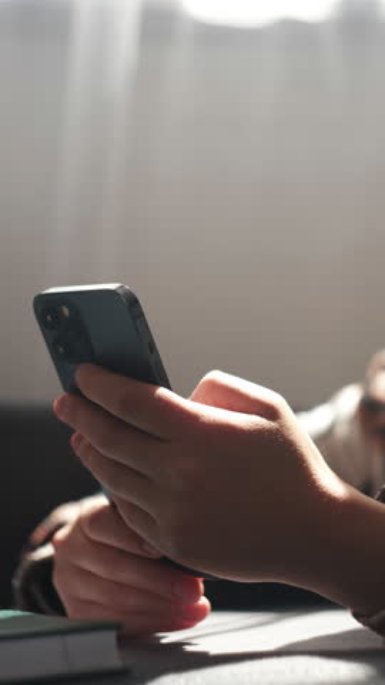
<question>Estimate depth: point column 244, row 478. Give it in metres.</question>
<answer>0.613 m</answer>
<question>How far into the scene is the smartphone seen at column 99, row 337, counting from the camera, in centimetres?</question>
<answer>65.6 cm</answer>
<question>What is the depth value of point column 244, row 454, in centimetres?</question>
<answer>61.4 cm</answer>
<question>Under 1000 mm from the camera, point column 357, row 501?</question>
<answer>yes</answer>
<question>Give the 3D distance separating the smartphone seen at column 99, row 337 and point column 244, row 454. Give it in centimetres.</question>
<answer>8.9 cm</answer>
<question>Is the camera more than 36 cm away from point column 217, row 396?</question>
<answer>yes</answer>
